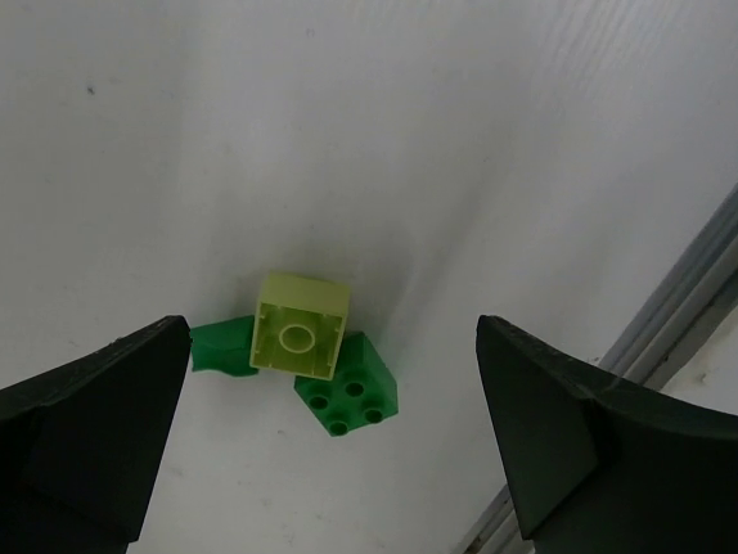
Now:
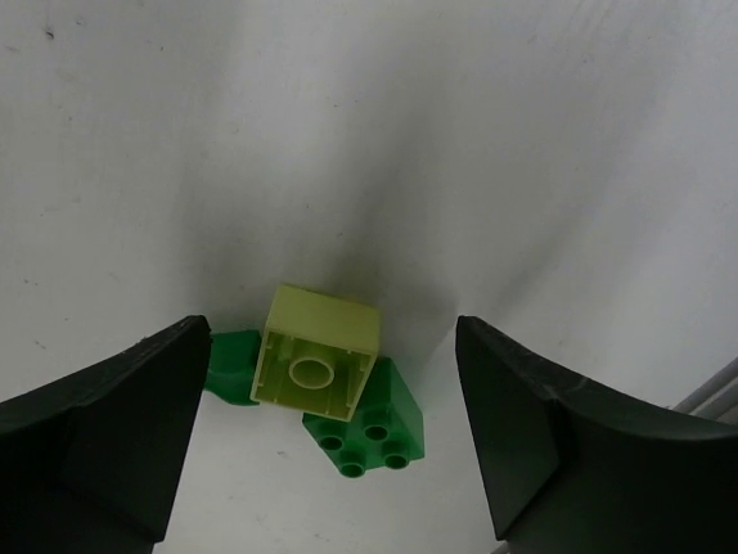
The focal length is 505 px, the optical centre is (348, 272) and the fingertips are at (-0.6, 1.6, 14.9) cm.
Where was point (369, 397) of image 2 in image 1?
[347, 359]
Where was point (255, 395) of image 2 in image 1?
[253, 361]
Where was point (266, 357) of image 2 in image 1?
[261, 327]
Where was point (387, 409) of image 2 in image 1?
[362, 368]
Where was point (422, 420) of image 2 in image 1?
[394, 381]
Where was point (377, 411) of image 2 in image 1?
[354, 371]
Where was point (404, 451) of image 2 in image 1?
[379, 406]
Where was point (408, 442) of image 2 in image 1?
[382, 398]
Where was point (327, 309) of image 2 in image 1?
[306, 286]
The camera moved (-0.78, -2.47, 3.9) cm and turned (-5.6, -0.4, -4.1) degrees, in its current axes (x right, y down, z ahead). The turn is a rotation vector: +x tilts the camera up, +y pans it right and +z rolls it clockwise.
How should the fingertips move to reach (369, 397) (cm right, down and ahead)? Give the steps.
Same point in image 1: (347, 359)
Lens distortion: small
Corrected for the turn = (347, 359) rotated by (5.6, 0.4, 4.1) degrees = (346, 309)
Disparity in y = 309 - 397 = -88 px
Pixels from centre = 309 - 272 = 37 px
Depth = (focal length · move down - pixels from centre · move ahead) / disparity = (505 · (-2.47) - 37 · 3.9) / (-88) = (-1247.35 - 144.3) / (-88) = -1391.65 / (-88) = 15.8 cm
Right of the camera = (x - centre x) · depth / focal length = (369 - 348) · 15.8 / 505 = 0.7 cm
Down from the camera = (y - centre y) · depth / focal length = (397 - 272) · 15.8 / 505 = 3.9 cm
Offset = (right, down, depth) - fingertips = (0.7, 3.9, 15.8) - (-0.6, 1.6, 14.9) = (1.3, 2.3, 0.9) cm
Would closing now pinch that exact spot? no
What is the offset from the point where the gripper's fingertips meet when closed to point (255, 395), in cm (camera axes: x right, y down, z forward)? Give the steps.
Same point in image 1: (253, 361)
Lens distortion: small
Corrected for the turn = (253, 361) rotated by (5.6, 0.4, 4.1) degrees = (253, 304)
Disparity in y = 304 - 395 = -91 px
Pixels from centre = 304 - 272 = 32 px
Depth = (focal length · move down - pixels from centre · move ahead) / disparity = (505 · (-2.47) - 32 · 3.9) / (-91) = (-1247.35 - 124.8) / (-91) = -1372.15 / (-91) = 15.1 cm
Right of the camera = (x - centre x) · depth / focal length = (255 - 348) · 15.1 / 505 = -2.8 cm
Down from the camera = (y - centre y) · depth / focal length = (395 - 272) · 15.1 / 505 = 3.7 cm
Offset = (right, down, depth) - fingertips = (-2.8, 3.7, 15.1) - (-0.6, 1.6, 14.9) = (-2.2, 2.1, 0.2) cm
Would closing now pinch that exact spot? maybe
